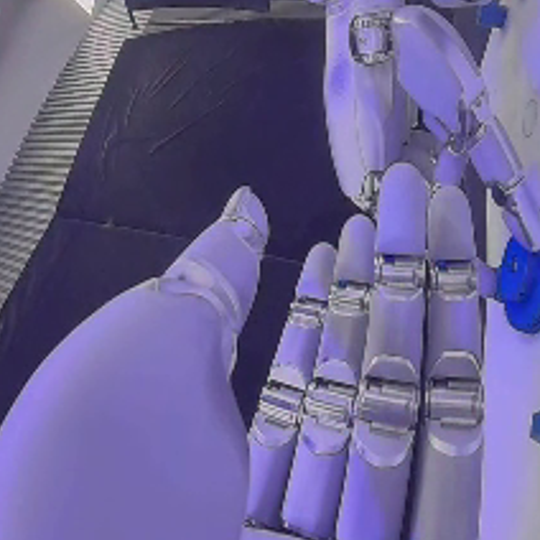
(1) What's the depth of the surface at (x=217, y=59) in this frame in m? No need to be exact.
Solution: 1.11
(2) The surface at (x=149, y=98) from the surface at (x=118, y=103), distance in m? No need to be exact.
Solution: 0.14
(3) Give me the depth of the surface at (x=82, y=286). Report lengths in m. No need to be exact.
Solution: 0.93
